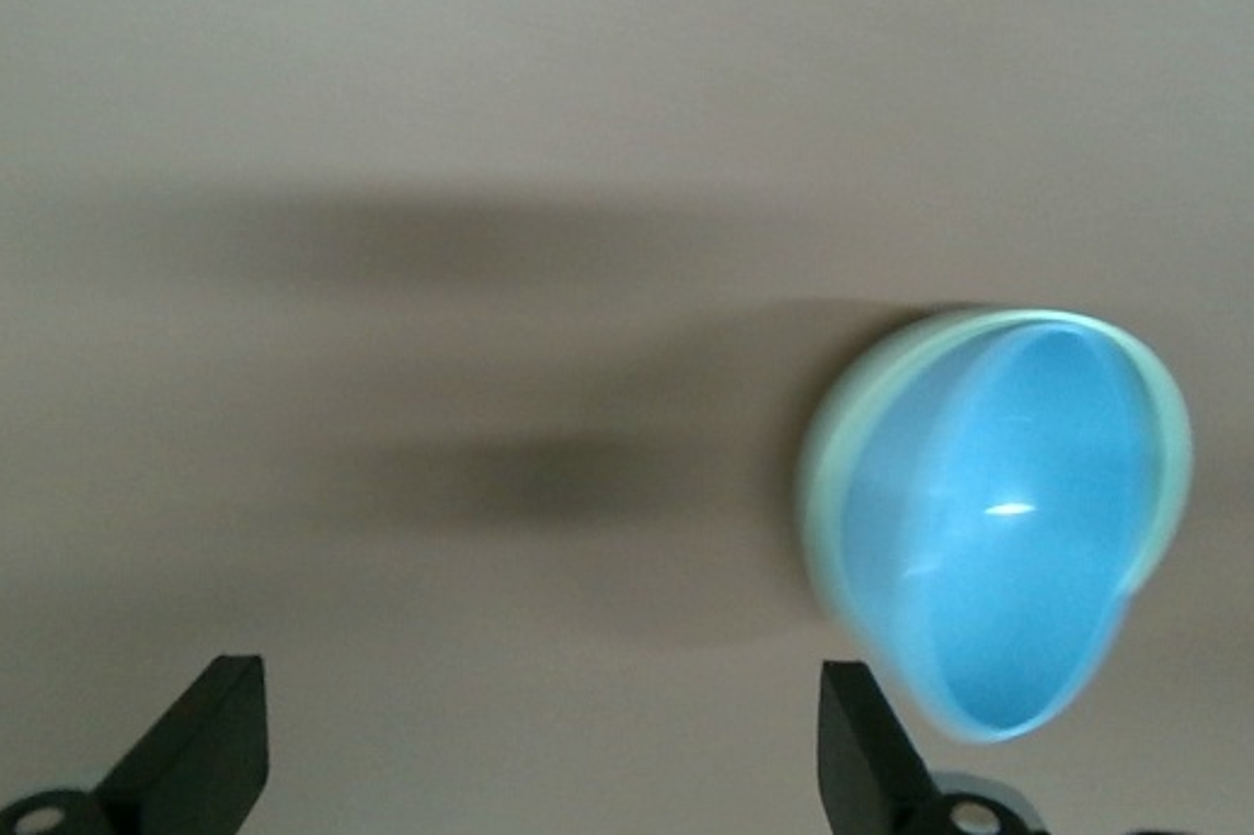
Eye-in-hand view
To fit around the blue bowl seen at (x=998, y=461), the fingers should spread 12.1 centimeters.
